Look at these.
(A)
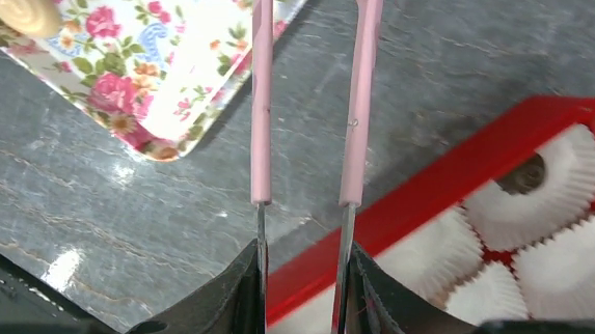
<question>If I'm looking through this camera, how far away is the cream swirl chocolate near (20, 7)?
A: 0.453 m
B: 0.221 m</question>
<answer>B</answer>
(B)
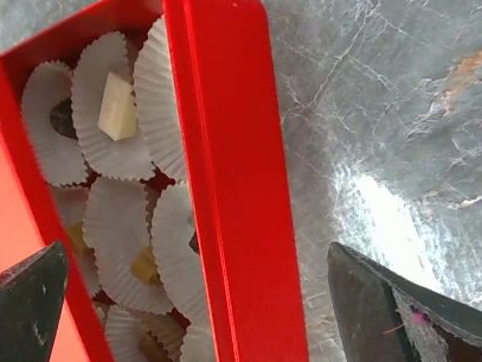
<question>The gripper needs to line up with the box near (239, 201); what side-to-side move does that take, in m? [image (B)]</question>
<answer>Right: 0.018 m.</answer>
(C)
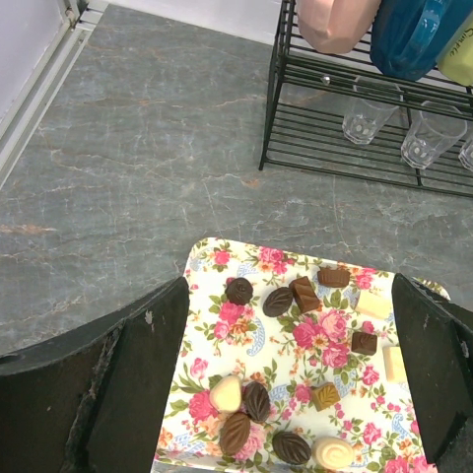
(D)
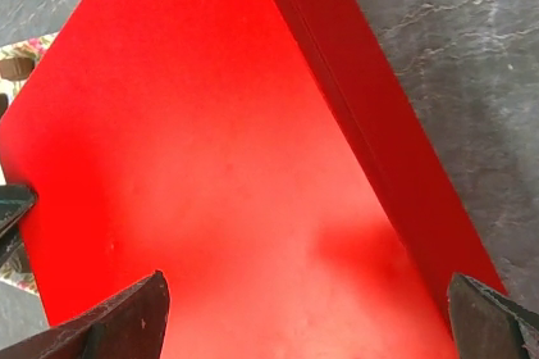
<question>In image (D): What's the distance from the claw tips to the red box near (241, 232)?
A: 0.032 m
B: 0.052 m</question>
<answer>B</answer>
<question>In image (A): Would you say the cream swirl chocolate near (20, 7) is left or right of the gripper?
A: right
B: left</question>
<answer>B</answer>
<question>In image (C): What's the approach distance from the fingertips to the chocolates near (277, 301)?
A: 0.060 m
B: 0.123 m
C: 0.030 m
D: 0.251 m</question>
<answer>B</answer>
